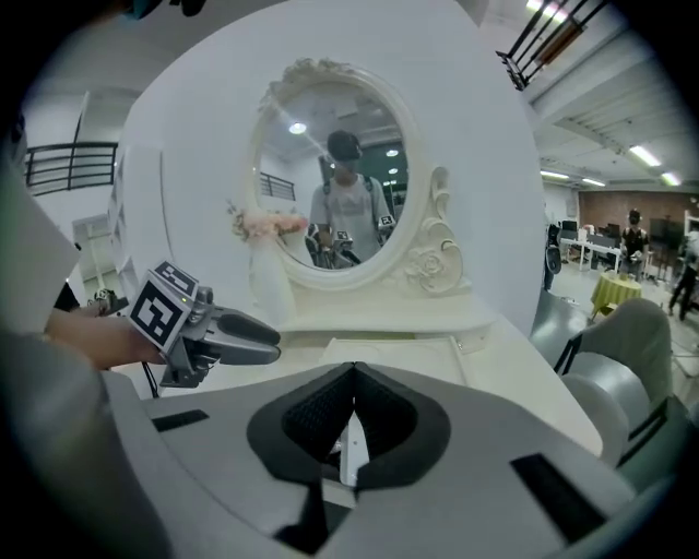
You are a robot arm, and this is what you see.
The range from the camera to the spot at pixel (224, 310) is 21 centimeters.
In this photo, of the spot at pixel (241, 287) and the spot at pixel (460, 360), the one closer to the camera is the spot at pixel (460, 360).
In camera coordinates, the spot at pixel (226, 333) has a depth of 17 centimeters.
The spot at pixel (215, 180) sits 47 centimeters from the camera.
In the depth comparison of the spot at pixel (435, 365) and the spot at pixel (500, 322), the closer one is the spot at pixel (435, 365).
Between the spot at pixel (226, 333) and the spot at pixel (435, 365), the distance is 30 centimeters.
